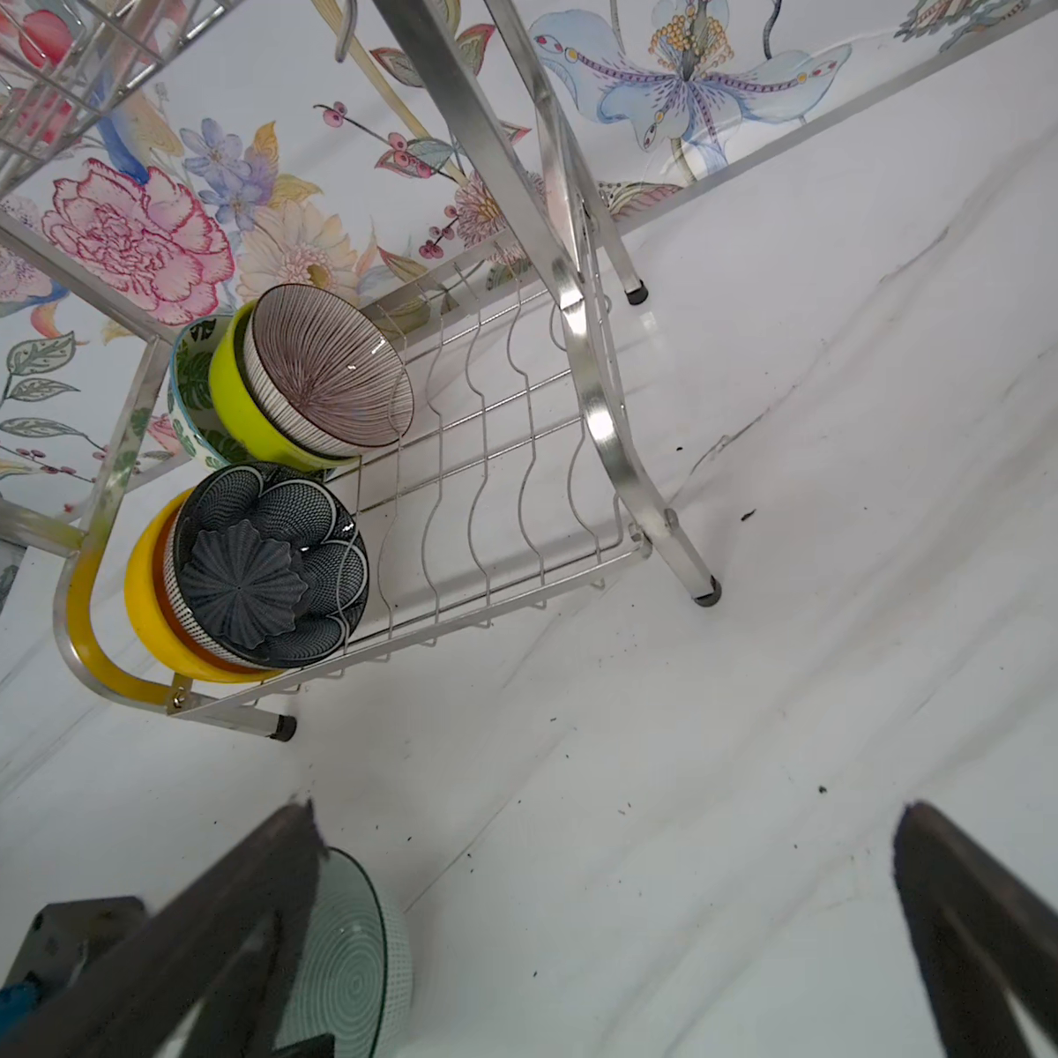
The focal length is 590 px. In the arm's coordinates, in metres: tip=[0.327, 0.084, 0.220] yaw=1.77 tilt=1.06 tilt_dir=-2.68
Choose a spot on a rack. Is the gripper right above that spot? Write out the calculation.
Rack: pixel (510, 501)
Spot straight below the gripper: (793, 858)
Error right in the image ≈ -0.157 m
Error up in the image ≈ 0.208 m
Image right, in the arm's axes = (cos(yaw), sin(yaw)) = (cos(1.77), sin(1.77)) = (-0.198, 0.980)
Image up, in the arm's axes = (-sin(yaw), cos(yaw)) = (-0.980, -0.198)
Move = error right × image right + error up × image up = -0.157 × (-0.198, 0.980) + 0.208 × (-0.980, -0.198) = (-0.173, -0.195) m
Goal = tip + move = (0.327, 0.084) + (-0.173, -0.195) = (0.154, -0.111) m
Distance to move = √((-0.173)² + (-0.195)²) = 0.261 m
Lined up (within 0.02 m)? 0.261 ≥ 0.02, so no
